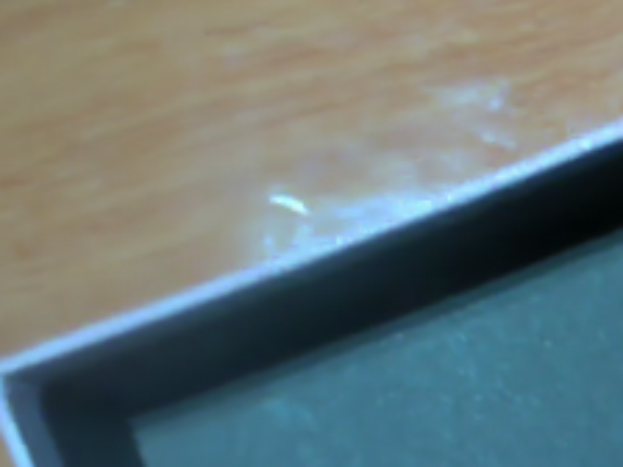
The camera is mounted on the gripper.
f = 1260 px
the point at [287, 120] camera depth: 29.6 centimeters
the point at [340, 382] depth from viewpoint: 28.3 centimeters
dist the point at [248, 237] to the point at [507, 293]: 6.0 centimeters
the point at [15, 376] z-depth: 22.2 centimeters
